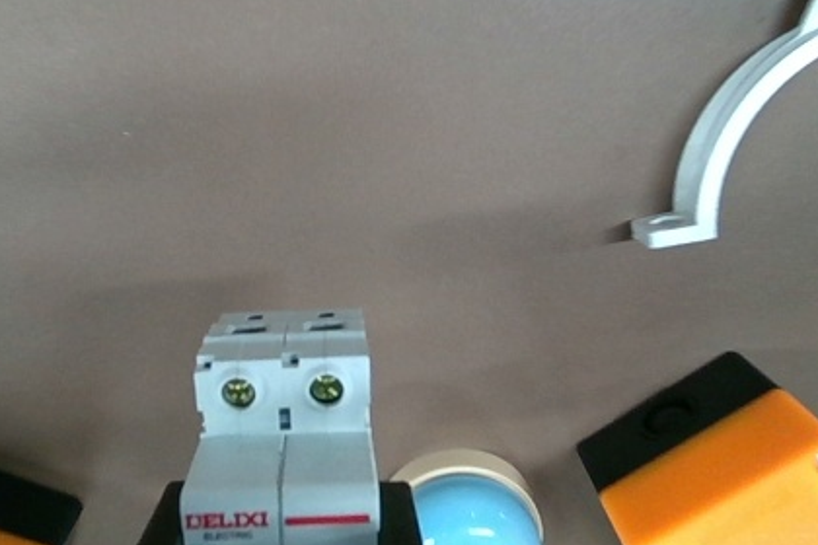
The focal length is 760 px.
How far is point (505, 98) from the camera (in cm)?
25.5
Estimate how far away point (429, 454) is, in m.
0.294
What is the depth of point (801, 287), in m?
0.271
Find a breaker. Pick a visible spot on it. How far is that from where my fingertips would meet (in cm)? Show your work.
Where the fingertips would meet: at (288, 520), depth: about 16.4 cm
Breaker: at (283, 495), depth: about 13.8 cm
Ahead = object depth - fingertip depth = 13.8 - 16.4 = -2.6 cm
Right of the fingertips: about 0.1 cm
Down from the fingertips: about -1.4 cm
Total distance = sqrt(ahead^2 + right^2 + down^2) = sqrt((-2.6)^2 + 0.1^2 + (-1.4)^2) = 3.0 cm
